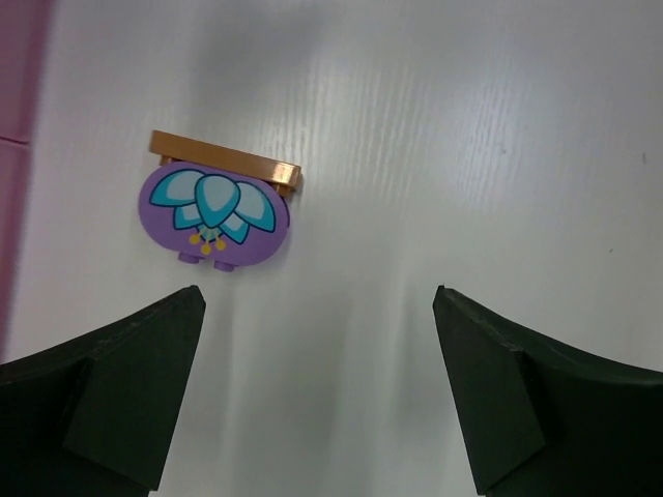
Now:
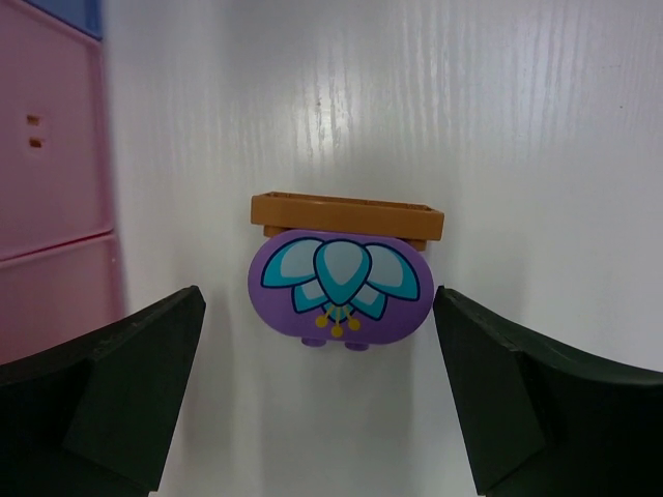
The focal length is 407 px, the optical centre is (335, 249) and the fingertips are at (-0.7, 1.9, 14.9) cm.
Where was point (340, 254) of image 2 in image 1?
[216, 186]
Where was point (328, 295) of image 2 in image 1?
[203, 218]
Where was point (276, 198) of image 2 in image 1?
[172, 136]
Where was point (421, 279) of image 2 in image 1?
[277, 215]
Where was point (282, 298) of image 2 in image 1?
[165, 215]
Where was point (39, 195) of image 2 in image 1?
out of view
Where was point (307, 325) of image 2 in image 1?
[182, 241]
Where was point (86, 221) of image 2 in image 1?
[8, 124]
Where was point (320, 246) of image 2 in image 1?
[202, 178]
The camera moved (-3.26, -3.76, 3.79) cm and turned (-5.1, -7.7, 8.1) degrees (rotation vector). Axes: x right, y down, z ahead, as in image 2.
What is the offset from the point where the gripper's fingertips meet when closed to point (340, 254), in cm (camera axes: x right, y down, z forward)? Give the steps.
Match in image 1: (216, 186)
Lens distortion: small
Without the rotation = (216, 186) rotated by (5.1, 7.7, -8.1) degrees = (262, 164)
Disparity in y = 164 - 254 = -90 px
Pixels from centre = 164 - 249 = -85 px
Depth = (focal length * move down - pixels from centre * move ahead) / disparity = (407 * (-3.76) - (-85) * 3.79) / (-90) = (-1530.32 - (-322.15)) / (-90) = -1208.17 / (-90) = 13.4 cm
Right of the camera = (x - centre x) * depth / focal length = (340 - 335) * 13.4 / 407 = 0.2 cm
Down from the camera = (y - centre y) * depth / focal length = (254 - 249) * 13.4 / 407 = 0.2 cm
From the fingertips = (right, down, depth) - fingertips = (0.2, 0.2, 13.4) - (-0.7, 1.9, 14.9) = (0.9, -1.7, -1.5) cm
Between the fingers? no
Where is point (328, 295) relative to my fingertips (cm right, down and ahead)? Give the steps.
Match in image 1: (203, 218)
Lens distortion: small
Without the rotation = (203, 218) rotated by (5.1, 7.7, -8.1) degrees = (255, 198)
Disparity in y = 198 - 295 = -97 px
Pixels from centre = 198 - 249 = -51 px
Depth = (focal length * move down - pixels from centre * move ahead) / disparity = (407 * (-3.76) - (-51) * 3.79) / (-97) = (-1530.32 - (-193.29)) / (-97) = -1337.03 / (-97) = 13.8 cm
Right of the camera = (x - centre x) * depth / focal length = (328 - 335) * 13.8 / 407 = -0.2 cm
Down from the camera = (y - centre y) * depth / focal length = (295 - 249) * 13.8 / 407 = 1.6 cm
From the fingertips = (right, down, depth) - fingertips = (-0.2, 1.6, 13.8) - (-0.7, 1.9, 14.9) = (0.5, -0.3, -1.1) cm
Between the fingers? maybe
